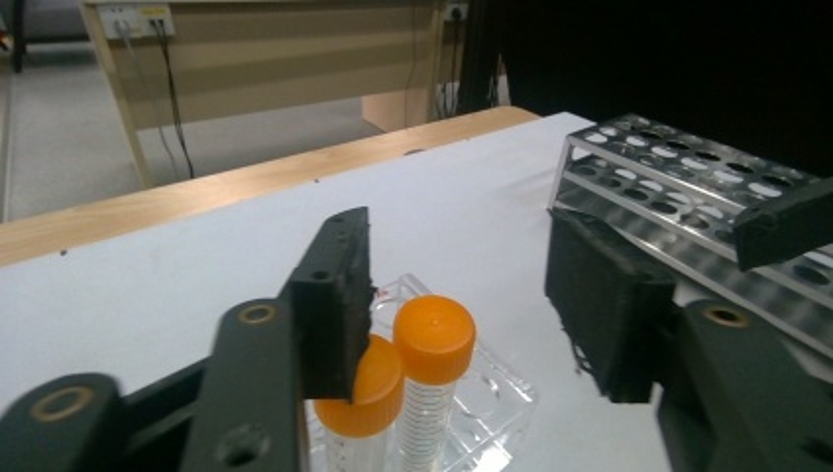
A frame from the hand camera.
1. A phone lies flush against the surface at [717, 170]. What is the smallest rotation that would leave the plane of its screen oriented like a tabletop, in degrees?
3
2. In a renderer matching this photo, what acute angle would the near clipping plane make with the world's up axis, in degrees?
35
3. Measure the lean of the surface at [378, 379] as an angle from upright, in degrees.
82
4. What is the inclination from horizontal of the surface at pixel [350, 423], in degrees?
85
